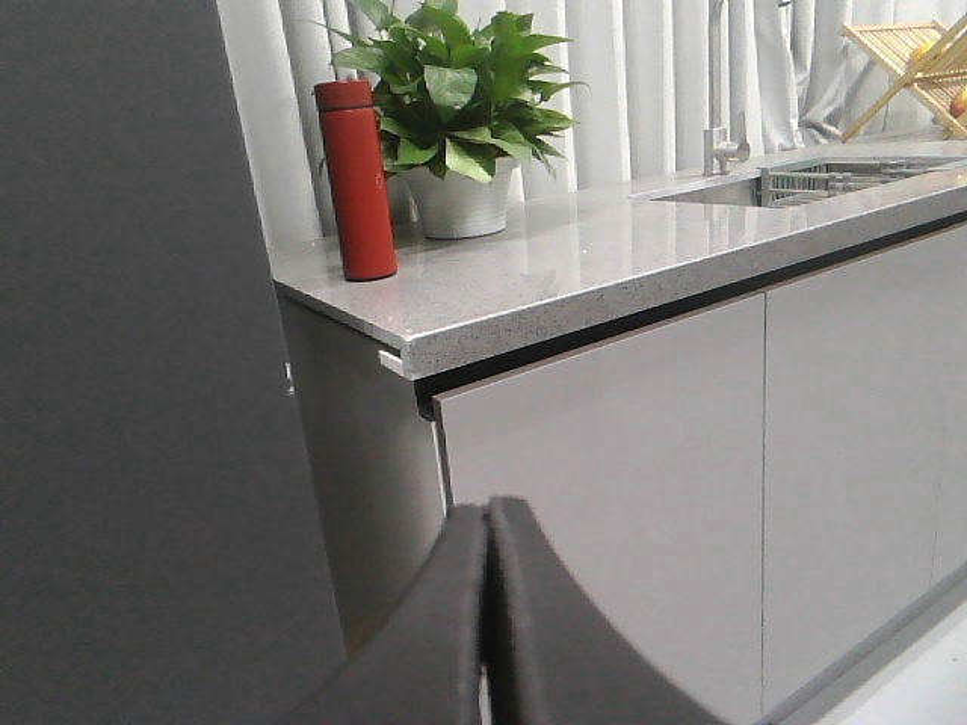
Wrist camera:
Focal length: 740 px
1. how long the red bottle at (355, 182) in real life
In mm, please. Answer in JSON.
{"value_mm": 224}
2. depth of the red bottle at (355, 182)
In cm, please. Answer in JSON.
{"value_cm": 84.9}
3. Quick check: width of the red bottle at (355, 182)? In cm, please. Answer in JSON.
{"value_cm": 6.1}
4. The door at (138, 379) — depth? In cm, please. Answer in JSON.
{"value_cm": 52.9}
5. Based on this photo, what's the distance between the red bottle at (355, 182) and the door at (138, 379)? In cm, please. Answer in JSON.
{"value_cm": 39.6}
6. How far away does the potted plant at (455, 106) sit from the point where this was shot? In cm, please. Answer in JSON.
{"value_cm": 94.3}
